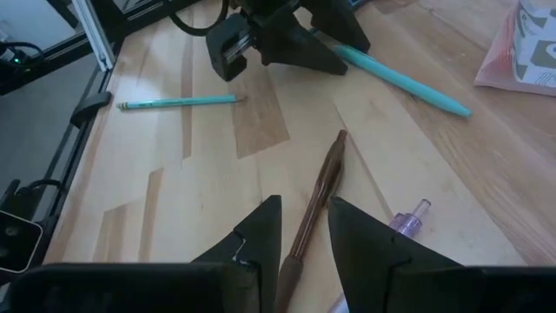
Would you say the pale purple pen at 406,223 is farther from the viewer than the teal pen at 348,53, or closer to the viewer?
Answer: closer
From the teal pen at 348,53 to the dark brown pen at 327,183: what is the 3D move in camera-relative left/right, up/down and forward/back? In metres, please.
Answer: 0.031 left / 0.111 down / 0.068 back
With the pale purple pen at 406,223 as the fixed target, is the teal pen at 348,53 moved down or up in the image?
Answer: down
If the goal is to move the gripper toward the pale purple pen at 406,223, is the correct sideways direction left or right?
Answer: right
